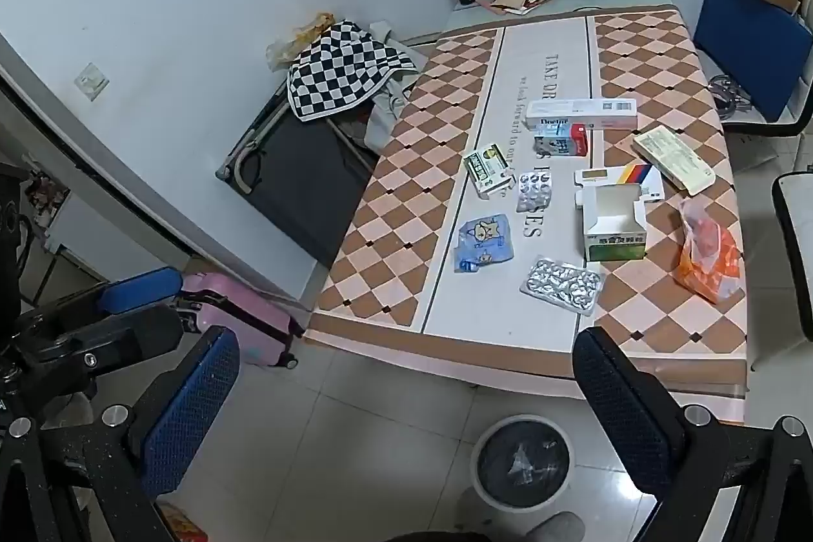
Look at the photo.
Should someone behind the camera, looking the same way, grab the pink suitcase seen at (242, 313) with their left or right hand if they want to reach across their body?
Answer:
Right.
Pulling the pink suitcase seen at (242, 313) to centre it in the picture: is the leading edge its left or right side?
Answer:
Right.
